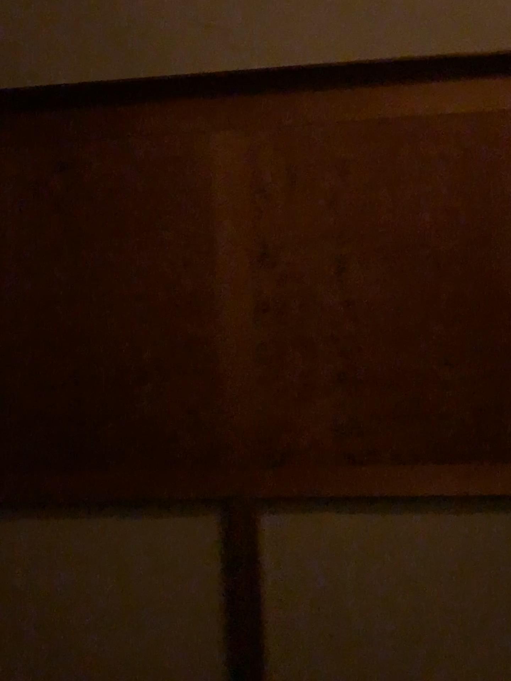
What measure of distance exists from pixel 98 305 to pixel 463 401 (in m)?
1.22

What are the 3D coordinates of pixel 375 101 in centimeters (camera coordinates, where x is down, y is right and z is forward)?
(-74, 39, 182)

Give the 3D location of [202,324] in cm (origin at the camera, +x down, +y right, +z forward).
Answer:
(-3, -17, 185)

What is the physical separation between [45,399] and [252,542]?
0.84 metres

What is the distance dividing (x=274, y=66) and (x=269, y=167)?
1.10 feet

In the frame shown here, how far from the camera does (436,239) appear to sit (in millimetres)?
1811

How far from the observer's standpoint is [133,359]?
1.86m

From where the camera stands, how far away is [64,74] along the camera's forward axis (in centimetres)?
189

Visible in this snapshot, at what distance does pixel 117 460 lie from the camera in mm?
1867

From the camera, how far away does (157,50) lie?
1.88 meters

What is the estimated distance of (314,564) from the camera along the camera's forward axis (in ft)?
6.10

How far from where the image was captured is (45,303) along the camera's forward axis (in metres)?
1.88

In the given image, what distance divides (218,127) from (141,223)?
1.32 feet

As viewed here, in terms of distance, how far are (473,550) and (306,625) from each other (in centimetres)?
60

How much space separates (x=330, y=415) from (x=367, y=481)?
0.80 feet

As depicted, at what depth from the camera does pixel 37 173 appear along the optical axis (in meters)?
1.88

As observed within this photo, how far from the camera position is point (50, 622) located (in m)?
1.90

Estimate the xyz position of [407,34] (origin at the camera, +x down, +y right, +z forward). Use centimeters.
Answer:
(-97, 50, 184)
